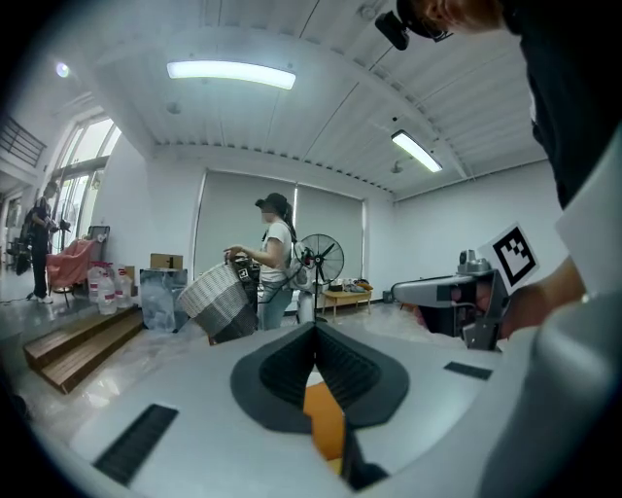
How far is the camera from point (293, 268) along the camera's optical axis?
106.0 centimetres

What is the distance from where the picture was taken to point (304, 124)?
5.588 ft

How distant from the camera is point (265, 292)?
1.048 m

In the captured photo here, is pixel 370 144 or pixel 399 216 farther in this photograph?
pixel 399 216

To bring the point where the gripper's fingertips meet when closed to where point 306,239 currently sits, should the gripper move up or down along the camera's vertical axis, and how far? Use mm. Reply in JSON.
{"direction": "up", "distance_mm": 228}

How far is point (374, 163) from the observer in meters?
2.518

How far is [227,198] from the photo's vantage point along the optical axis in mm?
2384

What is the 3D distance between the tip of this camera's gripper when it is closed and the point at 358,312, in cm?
305.4

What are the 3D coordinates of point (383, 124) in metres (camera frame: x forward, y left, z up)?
(1.531, -0.998, 1.760)

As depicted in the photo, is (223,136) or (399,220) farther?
(399,220)

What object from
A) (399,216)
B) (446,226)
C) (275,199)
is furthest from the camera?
(399,216)

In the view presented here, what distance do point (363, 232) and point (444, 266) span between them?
2.031 metres

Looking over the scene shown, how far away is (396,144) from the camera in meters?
1.883

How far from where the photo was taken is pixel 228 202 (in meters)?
2.392

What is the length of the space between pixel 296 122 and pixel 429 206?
3382mm

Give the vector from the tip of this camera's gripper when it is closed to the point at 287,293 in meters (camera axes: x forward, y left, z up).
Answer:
(0.976, 0.191, -0.269)

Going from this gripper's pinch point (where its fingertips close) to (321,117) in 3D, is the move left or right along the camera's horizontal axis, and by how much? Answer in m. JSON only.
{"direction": "right", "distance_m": 0.126}

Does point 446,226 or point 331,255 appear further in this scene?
point 446,226

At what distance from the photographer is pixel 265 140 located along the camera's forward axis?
2034 mm

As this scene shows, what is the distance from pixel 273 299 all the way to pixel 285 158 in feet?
8.540

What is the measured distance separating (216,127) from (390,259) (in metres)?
4.594

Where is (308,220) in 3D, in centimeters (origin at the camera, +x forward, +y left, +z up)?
(296.7, 5.4, 63.2)

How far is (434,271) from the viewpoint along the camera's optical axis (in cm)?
275.8

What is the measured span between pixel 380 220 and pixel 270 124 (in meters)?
3.176

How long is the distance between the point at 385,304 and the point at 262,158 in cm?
411.1

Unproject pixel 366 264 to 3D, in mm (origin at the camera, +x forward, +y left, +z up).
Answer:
(3383, -1334, -313)

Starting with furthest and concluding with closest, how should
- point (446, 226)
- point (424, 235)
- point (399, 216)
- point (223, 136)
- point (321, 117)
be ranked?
1. point (399, 216)
2. point (424, 235)
3. point (446, 226)
4. point (223, 136)
5. point (321, 117)
